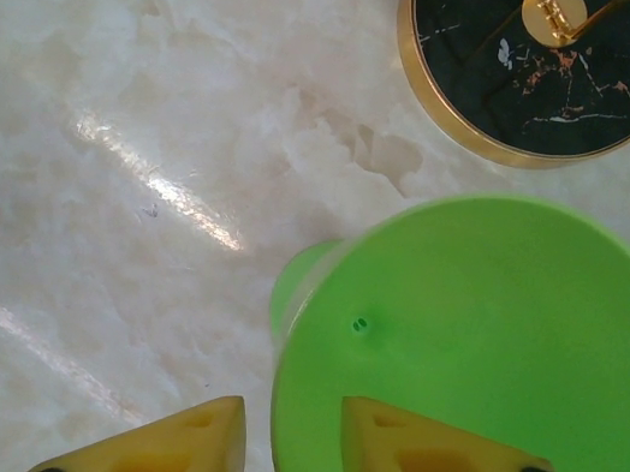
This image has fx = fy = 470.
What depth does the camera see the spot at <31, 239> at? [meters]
0.234 m
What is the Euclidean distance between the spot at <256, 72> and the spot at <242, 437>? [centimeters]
20.8 cm
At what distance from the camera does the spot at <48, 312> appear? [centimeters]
23.3 cm
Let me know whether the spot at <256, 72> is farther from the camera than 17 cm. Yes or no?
yes
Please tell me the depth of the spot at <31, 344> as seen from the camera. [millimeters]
231 mm
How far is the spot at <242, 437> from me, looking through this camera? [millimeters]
88 mm
